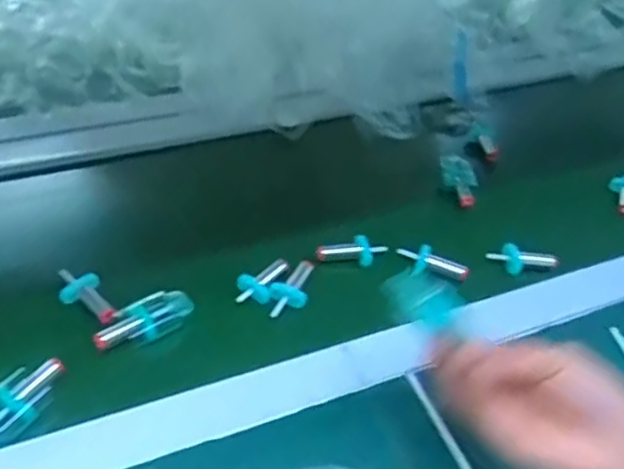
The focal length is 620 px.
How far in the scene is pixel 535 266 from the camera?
59.0 centimetres

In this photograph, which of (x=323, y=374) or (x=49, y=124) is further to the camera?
(x=49, y=124)

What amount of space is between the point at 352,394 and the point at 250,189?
18.23 inches

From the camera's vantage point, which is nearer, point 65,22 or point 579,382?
point 579,382

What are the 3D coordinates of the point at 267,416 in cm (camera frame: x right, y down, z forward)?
(-3.3, 13.6, 46.8)

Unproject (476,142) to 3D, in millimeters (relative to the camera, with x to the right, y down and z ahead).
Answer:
(190, -106, 722)

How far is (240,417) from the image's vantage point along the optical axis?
471 millimetres

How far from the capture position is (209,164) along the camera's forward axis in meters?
0.870

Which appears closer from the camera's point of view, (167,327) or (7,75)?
(167,327)

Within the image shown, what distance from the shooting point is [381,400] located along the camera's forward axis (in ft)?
1.562

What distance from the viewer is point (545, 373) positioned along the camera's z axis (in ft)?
1.284

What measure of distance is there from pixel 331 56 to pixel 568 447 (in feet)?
1.597

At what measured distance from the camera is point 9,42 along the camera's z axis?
0.711m

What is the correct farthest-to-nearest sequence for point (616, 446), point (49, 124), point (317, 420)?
point (49, 124), point (317, 420), point (616, 446)

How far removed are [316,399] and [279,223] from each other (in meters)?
0.463

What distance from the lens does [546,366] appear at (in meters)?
0.393

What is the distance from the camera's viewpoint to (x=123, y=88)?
71.4 centimetres

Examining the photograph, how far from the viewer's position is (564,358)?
0.392 meters

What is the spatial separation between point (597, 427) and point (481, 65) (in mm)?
568

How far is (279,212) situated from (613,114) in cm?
54.8

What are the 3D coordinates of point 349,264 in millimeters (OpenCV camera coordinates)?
(35, 28, 587)

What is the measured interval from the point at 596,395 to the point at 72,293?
1.289 feet

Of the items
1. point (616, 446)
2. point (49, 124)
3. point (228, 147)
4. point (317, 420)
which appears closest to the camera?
point (616, 446)
